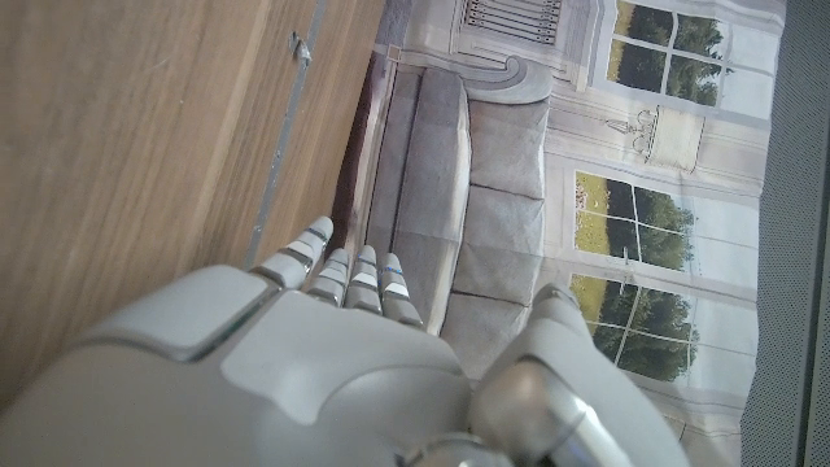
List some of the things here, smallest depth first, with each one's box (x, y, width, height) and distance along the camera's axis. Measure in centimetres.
- small metal piece: [289, 31, 22, 35]; 25.0 cm
- printed room backdrop: [538, 1, 245, 465]; 62.1 cm

